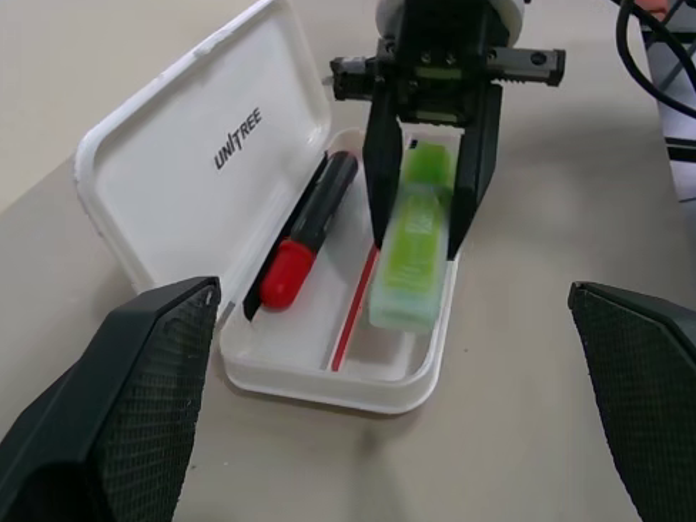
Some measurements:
Input: What is the depth value of the red marker located at (305, 237) (millimetres)?
Output: 274 millimeters
Input: What is the depth value of the green marker located at (412, 240) (millimetres)?
Output: 223 millimeters
Input: What is the depth value of the surface at (250, 295) (millimetres)?
Output: 259 millimeters
